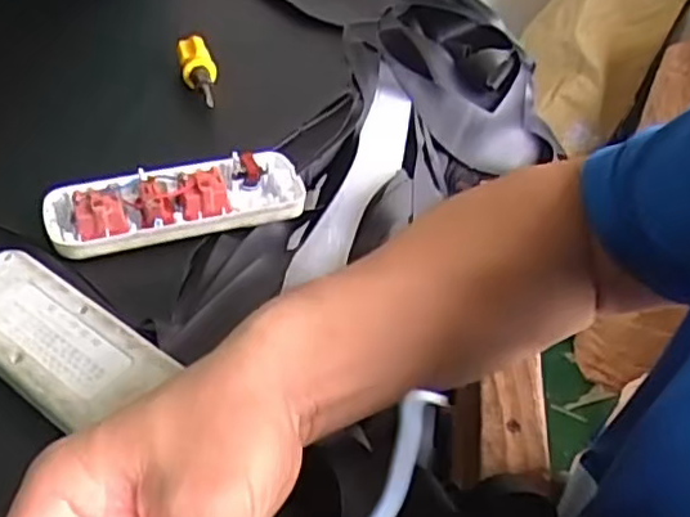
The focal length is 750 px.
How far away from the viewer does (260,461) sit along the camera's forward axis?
232mm

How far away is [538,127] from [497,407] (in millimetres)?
357

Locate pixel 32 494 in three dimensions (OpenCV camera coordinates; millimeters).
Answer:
(-96, 73, 227)

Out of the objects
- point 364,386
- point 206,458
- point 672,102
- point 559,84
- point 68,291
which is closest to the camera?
point 206,458

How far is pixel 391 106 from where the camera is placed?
0.69 metres

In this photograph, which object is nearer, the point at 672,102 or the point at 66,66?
the point at 66,66

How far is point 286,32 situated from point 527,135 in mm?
249

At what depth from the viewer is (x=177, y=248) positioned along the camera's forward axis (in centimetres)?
45.6

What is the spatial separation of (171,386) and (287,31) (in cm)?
53.9

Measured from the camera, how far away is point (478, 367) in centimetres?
35.4

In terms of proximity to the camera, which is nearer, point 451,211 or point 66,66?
point 451,211

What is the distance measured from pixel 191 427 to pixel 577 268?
21.5 cm

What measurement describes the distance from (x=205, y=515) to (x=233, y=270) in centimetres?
23.9

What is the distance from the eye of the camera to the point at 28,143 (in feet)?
2.89

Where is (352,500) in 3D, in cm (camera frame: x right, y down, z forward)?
(0.3, 9.8, 30.2)

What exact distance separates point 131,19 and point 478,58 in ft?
1.22

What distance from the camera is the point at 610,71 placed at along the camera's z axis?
1875mm

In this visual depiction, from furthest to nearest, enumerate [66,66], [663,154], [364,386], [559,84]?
[559,84] > [66,66] > [663,154] > [364,386]

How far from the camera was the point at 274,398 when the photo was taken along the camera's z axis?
0.25 meters

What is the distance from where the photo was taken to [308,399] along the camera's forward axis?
0.911 feet

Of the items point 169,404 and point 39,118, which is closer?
point 169,404

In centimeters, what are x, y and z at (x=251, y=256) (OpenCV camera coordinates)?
(-5.7, -0.1, 45.7)

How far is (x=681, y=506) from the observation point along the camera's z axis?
25.8 cm
